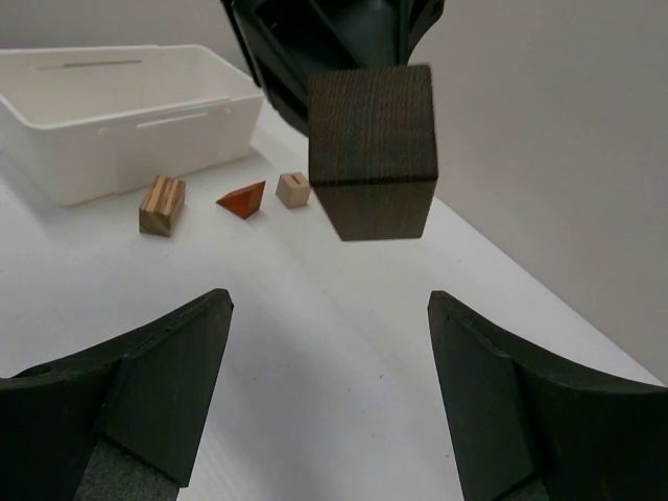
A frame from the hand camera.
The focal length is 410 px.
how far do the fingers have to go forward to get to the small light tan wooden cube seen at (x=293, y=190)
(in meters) The approach depth from the fingertips to the small light tan wooden cube seen at (x=293, y=190) is about 0.282 m.
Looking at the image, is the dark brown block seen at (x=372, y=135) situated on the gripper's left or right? In the photo, the dark brown block seen at (x=372, y=135) is found to the right of the gripper.
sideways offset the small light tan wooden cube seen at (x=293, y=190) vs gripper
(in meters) Measured left/right from the fingertips, the small light tan wooden cube seen at (x=293, y=190) sits 0.055 m left.
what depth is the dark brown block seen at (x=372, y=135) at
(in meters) The camera depth at the dark brown block seen at (x=372, y=135) is 0.095 m.
